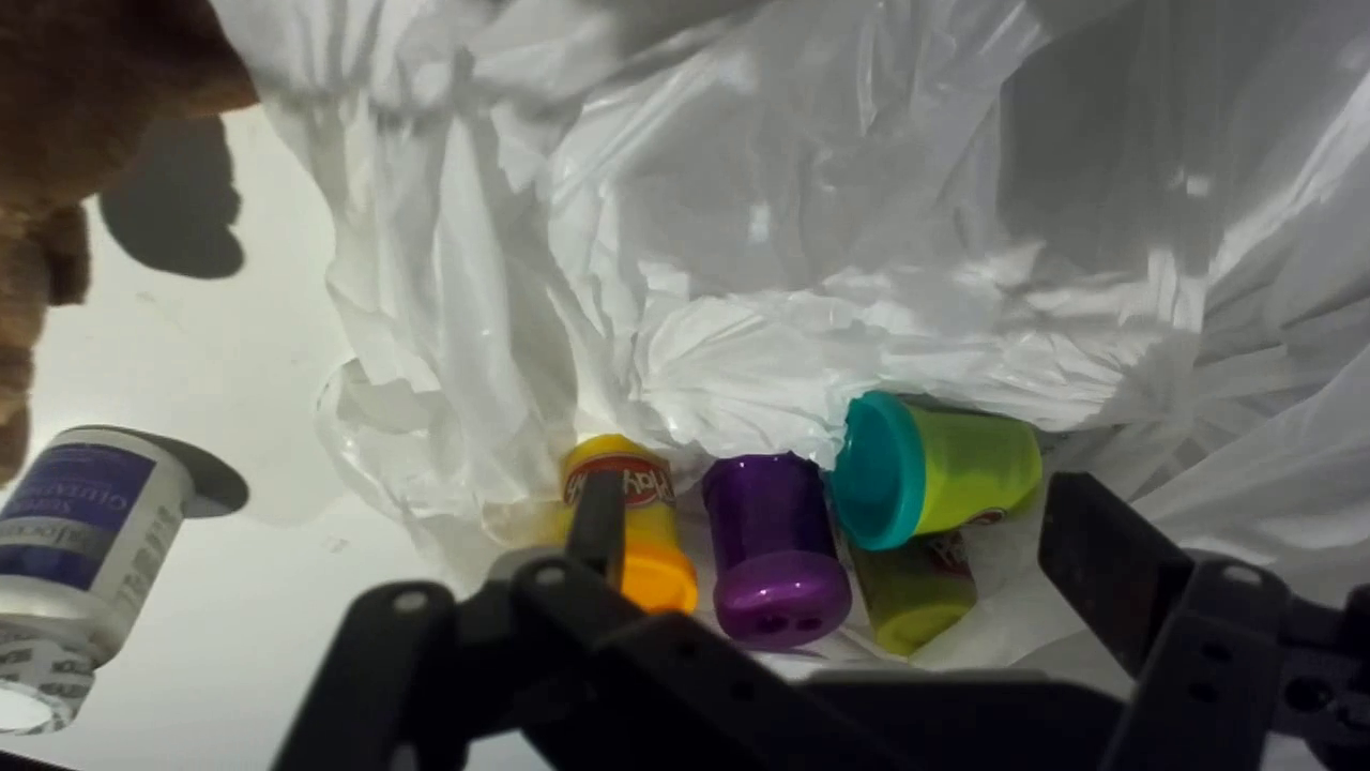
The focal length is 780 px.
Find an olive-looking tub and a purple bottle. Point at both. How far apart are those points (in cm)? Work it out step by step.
Olive-looking tub: pixel (915, 609), depth ≈ 25.6 cm
Purple bottle: pixel (774, 526), depth ≈ 25.6 cm
Difference in the image plane ≈ 5.3 cm
Depth difference = 25.6 − 25.6 = 0.0 cm
Distance = √(difference in the image plane² + depth difference²) = √(5.3² + 0.0²) = 5.3 cm
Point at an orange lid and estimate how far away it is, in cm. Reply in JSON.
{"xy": [658, 578], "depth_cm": 24.2}
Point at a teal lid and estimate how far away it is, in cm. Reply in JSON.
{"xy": [878, 471], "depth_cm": 24.7}
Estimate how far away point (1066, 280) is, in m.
0.229
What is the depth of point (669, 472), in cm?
27.5
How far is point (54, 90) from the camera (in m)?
0.131
